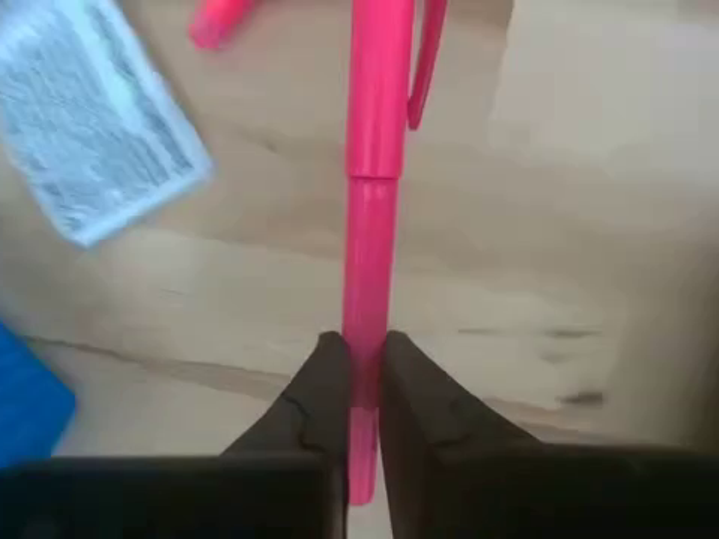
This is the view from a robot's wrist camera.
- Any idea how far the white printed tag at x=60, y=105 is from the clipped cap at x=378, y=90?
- 117 millimeters
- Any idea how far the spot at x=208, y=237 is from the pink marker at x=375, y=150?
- 90 millimeters
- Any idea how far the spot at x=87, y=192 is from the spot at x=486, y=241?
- 133 millimeters
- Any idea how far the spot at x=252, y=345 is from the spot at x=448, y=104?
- 103 millimeters
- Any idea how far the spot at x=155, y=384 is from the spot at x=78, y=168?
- 80 millimeters
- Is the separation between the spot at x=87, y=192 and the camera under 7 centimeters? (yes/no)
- no
